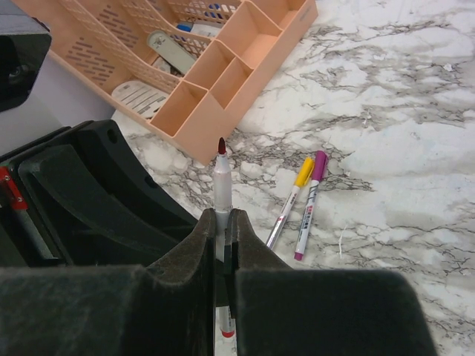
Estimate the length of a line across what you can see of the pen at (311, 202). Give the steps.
Physical size: about 14.0 cm
Endpoints: (299, 260), (322, 152)
Size in the image = sqrt((322 - 299)^2 + (260 - 152)^2) = 110 px
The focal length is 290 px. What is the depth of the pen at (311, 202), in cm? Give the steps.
Depth = focal length * physical size / size in the image = 290 * 14.0 / 110 = 36.9 cm
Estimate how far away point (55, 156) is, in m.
0.12
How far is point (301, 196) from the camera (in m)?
0.37
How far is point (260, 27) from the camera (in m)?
0.48
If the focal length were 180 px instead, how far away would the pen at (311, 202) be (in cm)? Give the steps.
Depth = focal length * physical size / size in the image = 180 * 14.0 / 110 = 22.9 cm
